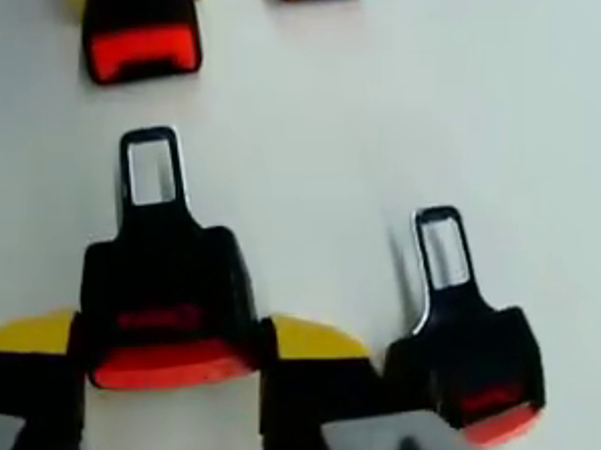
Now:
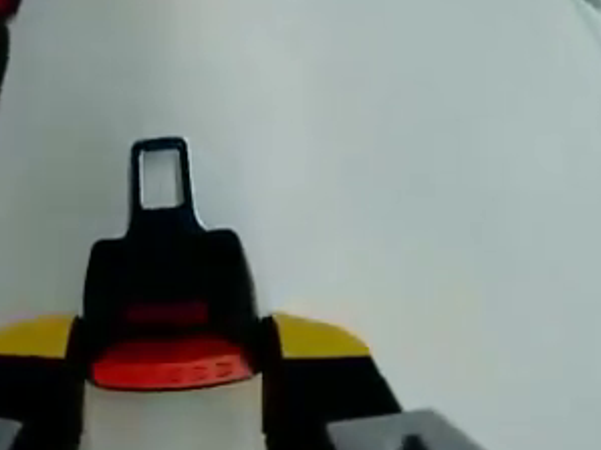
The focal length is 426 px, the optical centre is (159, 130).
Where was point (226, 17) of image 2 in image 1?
[419, 78]
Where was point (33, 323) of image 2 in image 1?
on the gripper
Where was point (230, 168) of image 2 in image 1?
[469, 233]
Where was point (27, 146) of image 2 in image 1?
[265, 235]
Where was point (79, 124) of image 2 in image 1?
[320, 204]
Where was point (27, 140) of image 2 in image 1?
[263, 228]
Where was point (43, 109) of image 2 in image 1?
[271, 190]
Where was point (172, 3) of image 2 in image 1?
[365, 63]
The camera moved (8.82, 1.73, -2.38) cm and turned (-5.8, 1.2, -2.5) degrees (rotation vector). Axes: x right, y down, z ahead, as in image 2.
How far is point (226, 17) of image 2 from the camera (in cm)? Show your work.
Match in image 1: (419, 78)
Lens distortion: too large to triangulate
Depth ≈ 19.6 cm
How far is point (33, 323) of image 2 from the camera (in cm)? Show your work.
Match in image 1: it moves with the camera, so can't triangulate
Depth ≈ 9.7 cm
